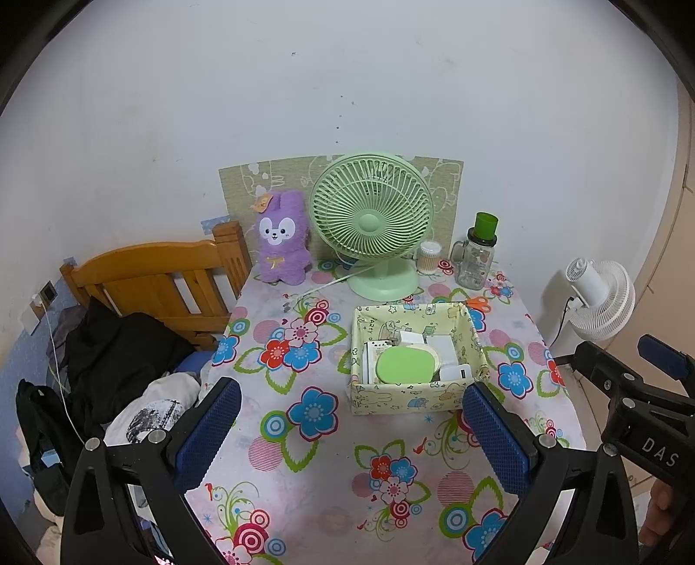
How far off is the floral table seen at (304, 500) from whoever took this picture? 30.3 cm.
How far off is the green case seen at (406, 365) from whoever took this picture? 41.8 cm.
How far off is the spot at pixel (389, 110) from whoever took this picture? 47.5 cm.
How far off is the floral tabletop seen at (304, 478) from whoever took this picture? 32.9 cm.
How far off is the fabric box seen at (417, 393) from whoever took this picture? 34.7 cm.
